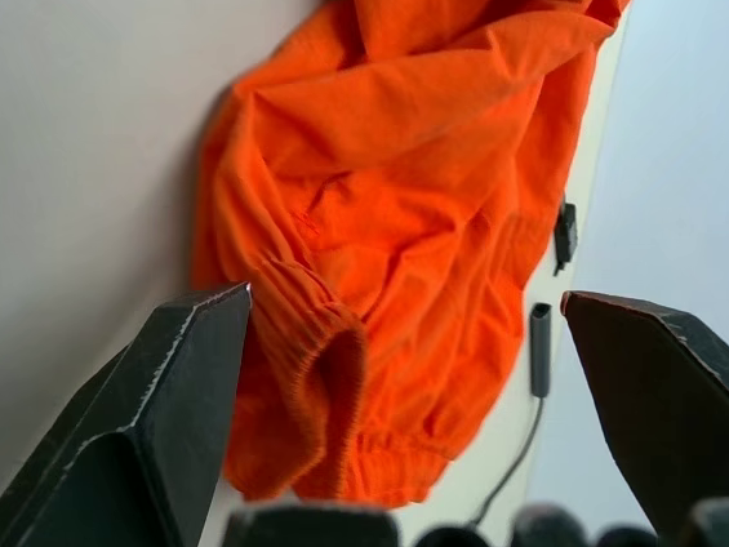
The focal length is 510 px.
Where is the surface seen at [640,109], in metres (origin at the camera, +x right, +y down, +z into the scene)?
(0.304, -0.181, 0.548)

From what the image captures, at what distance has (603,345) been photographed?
0.292 feet

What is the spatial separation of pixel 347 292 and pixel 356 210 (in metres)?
0.027

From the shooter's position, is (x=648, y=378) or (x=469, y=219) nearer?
(x=648, y=378)

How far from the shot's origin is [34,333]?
0.105 m

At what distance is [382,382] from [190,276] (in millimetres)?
86

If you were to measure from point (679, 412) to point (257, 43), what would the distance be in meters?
0.126

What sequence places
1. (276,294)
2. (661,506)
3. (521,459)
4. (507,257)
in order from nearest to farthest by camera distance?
(661,506)
(276,294)
(507,257)
(521,459)

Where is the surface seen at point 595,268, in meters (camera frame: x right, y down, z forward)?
(0.257, -0.005, 0.560)

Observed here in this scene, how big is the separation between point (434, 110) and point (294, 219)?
0.153 ft

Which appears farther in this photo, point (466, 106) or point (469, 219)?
point (469, 219)

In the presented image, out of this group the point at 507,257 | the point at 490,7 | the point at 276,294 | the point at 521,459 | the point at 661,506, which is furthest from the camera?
the point at 521,459

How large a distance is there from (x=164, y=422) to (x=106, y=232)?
68 millimetres

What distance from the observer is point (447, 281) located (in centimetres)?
20.2

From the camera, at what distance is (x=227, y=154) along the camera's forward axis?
115 millimetres

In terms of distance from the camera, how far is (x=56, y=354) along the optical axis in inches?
4.30

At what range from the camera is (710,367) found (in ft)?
0.211

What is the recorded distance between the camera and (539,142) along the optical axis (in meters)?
0.263

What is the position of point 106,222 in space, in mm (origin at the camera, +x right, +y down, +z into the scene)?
(-58, -12, 115)

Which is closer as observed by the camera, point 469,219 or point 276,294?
point 276,294

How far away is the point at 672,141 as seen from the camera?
53.0 cm

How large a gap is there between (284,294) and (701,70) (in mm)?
597

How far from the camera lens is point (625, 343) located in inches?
3.22
